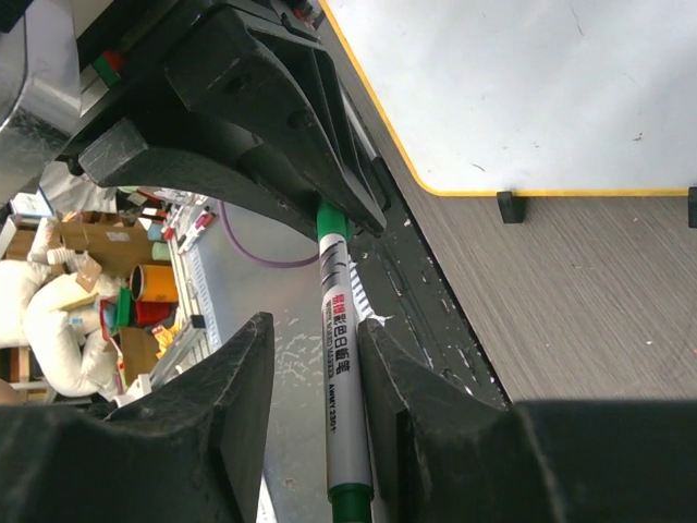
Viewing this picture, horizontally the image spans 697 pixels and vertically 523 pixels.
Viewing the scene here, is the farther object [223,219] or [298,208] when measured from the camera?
[223,219]

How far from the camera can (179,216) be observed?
40.01 inches

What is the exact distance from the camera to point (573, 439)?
3.4 centimetres

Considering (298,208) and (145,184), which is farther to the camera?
(298,208)

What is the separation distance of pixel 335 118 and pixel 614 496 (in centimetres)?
17.8

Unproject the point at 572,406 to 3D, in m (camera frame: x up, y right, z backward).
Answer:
(-0.011, 0.017, -0.036)

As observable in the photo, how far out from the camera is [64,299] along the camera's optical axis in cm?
287.3

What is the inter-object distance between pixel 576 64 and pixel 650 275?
0.170m

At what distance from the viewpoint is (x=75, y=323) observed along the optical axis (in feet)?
9.469

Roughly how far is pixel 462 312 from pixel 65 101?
1.492 ft

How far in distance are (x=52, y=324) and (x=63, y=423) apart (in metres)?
3.374

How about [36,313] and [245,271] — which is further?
[36,313]

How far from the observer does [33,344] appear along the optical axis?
2.852 m

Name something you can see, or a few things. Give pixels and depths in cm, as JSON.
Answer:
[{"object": "barrel", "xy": [342, 361], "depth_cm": 12.6}]

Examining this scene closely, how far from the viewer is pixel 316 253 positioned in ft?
2.180

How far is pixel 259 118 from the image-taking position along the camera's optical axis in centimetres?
13.3

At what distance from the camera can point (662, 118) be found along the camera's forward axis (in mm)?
308

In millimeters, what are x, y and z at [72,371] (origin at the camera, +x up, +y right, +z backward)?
(-691, -1745, -2858)
